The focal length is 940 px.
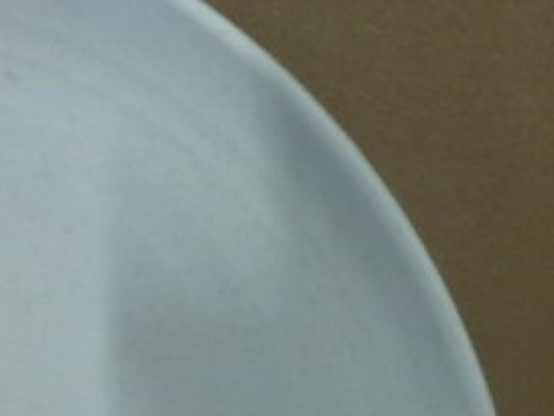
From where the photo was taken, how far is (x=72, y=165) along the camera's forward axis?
6.68 inches

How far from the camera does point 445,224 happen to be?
0.540 ft

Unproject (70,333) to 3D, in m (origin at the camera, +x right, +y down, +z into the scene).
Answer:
(-0.035, 0.022, 0.173)

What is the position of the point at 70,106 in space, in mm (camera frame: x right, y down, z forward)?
(-35, -17, 167)

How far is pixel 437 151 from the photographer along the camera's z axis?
164 millimetres

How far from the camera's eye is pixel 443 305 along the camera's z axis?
0.14 meters

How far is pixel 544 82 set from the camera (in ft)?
0.52

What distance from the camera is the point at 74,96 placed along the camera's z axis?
16.6cm

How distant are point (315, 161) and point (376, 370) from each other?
0.04 meters

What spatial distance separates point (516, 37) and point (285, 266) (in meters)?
0.06

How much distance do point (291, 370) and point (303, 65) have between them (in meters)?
0.05

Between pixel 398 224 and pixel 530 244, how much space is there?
3.3 cm

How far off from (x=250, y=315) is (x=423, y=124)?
4.5cm

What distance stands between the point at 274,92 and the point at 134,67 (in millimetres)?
27

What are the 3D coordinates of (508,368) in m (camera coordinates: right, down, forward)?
(0.041, 0.029, 0.164)

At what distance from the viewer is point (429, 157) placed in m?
0.17

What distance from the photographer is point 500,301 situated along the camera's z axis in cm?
16.3

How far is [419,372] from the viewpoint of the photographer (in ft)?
0.49
